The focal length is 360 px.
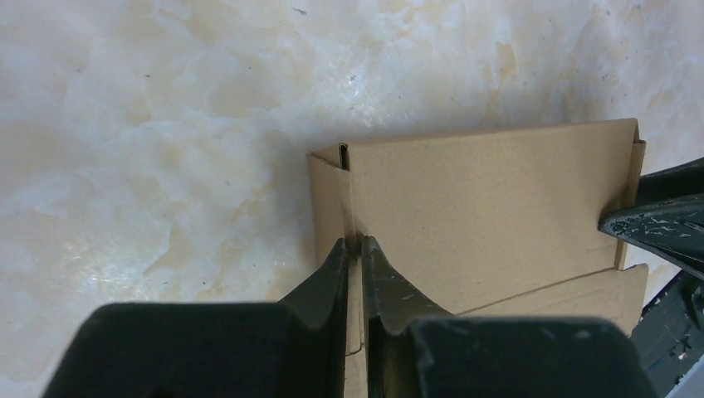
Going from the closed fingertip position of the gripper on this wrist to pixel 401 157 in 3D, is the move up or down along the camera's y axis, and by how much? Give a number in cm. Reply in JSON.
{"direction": "up", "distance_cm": 3.7}

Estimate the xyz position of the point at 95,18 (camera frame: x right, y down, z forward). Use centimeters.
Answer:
(-10.5, -7.3, 14.2)

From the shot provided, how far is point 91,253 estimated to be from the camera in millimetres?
160

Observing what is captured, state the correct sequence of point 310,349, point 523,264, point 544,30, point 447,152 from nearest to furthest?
point 310,349 → point 447,152 → point 523,264 → point 544,30

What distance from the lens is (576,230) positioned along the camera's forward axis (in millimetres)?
201

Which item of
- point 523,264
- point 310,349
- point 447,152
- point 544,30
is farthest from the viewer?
point 544,30

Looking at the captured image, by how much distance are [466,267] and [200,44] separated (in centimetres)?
16.1

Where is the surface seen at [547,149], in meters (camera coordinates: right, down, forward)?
(0.096, -0.025, 0.180)

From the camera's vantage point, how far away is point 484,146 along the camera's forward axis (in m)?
0.165

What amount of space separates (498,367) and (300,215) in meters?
0.166

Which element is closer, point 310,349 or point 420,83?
point 310,349

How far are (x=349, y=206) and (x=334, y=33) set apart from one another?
0.091 m

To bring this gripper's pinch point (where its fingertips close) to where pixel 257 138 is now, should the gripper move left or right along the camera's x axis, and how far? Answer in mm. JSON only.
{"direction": "left", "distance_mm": 49}

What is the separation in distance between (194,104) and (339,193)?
81 mm

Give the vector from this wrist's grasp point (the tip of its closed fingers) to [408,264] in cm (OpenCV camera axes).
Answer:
(2.3, 1.0, 1.3)

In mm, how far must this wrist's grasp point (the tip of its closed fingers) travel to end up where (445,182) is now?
49

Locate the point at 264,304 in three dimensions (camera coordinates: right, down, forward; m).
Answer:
(-0.009, 0.010, 0.035)

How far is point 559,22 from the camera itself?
22.4 centimetres

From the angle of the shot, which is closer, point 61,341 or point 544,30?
point 61,341

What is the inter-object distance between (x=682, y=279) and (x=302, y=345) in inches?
17.43

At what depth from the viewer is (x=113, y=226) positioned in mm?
161

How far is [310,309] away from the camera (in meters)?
0.077

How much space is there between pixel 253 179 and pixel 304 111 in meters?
0.042

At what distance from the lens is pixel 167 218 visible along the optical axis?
6.62 inches

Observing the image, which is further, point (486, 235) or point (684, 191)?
point (684, 191)

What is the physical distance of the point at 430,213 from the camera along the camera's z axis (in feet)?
0.528

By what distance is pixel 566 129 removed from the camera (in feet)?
0.598
